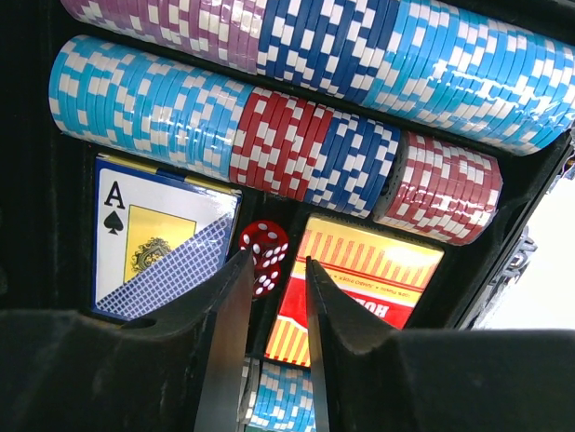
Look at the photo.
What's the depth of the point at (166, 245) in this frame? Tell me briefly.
Its depth is about 17.5 centimetres.
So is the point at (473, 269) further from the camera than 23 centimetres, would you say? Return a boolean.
false
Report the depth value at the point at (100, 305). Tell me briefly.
About 19.4 centimetres.
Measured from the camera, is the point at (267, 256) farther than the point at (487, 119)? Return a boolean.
true
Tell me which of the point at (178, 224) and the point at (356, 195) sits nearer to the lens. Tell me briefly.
That would be the point at (356, 195).
